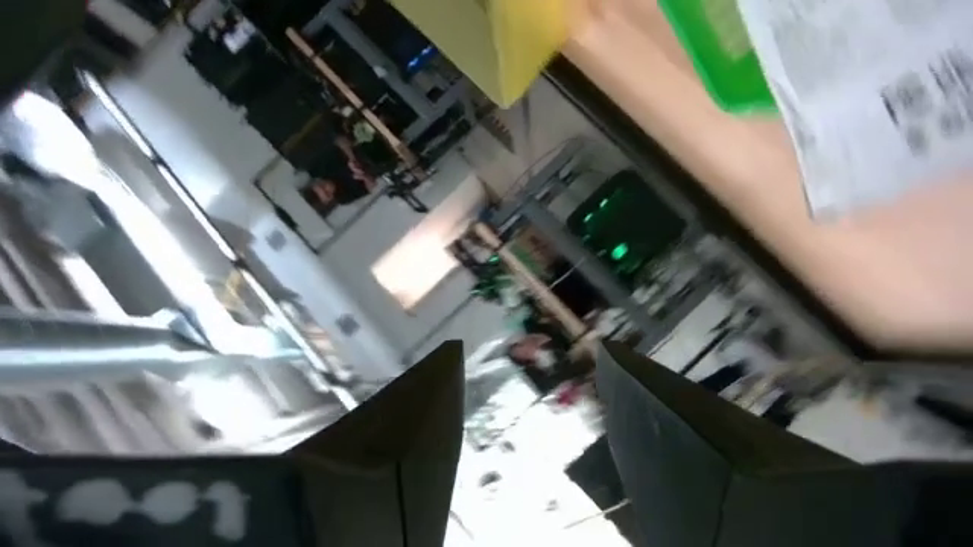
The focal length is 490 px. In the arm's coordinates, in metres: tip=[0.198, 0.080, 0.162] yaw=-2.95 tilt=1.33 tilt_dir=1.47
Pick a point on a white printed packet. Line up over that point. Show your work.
White printed packet: pixel (874, 84)
Spot straight below the gripper: (930, 25)
Offset right in the image ≈ 0.005 m (measured in the arm's xy plane; from this camera angle, the point appears left of the landing spot)
Offset up in the image ≈ -0.017 m
Image right, in the arm's axes = (cos(yaw), sin(yaw)) = (cos(-2.95), sin(-2.95)) = (-0.982, -0.190)
Image up, in the arm's axes = (-sin(yaw), cos(yaw)) = (0.190, -0.982)
Move = offset right × image right + offset up × image up = 0.005 × (-0.982, -0.190) + (-0.017) × (0.190, -0.982) = (-0.008, 0.016) m
New position = tip + move = (0.198, 0.080) + (-0.008, 0.016) = (0.190, 0.096) m
Length of the move = √((-0.008)² + 0.016²) = 0.018 m
Lined up to begin with (within 0.02 m)? 0.018 < 0.02, so yes
